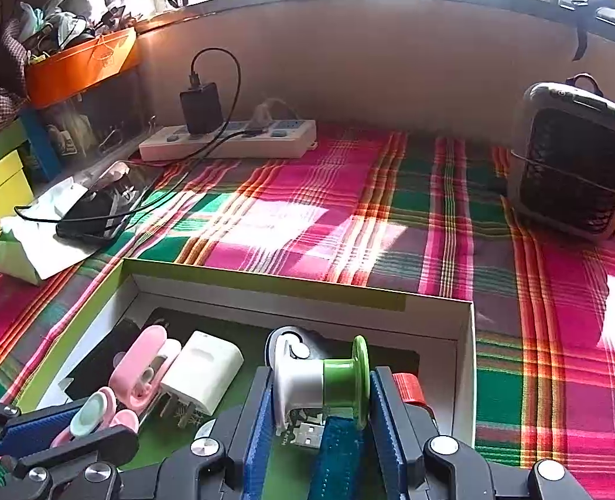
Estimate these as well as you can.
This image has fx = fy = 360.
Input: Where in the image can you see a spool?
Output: [322, 381]
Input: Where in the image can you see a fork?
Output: no fork visible
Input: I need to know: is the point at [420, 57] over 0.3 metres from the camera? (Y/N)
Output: Y
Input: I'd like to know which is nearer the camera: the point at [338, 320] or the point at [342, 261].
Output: the point at [338, 320]
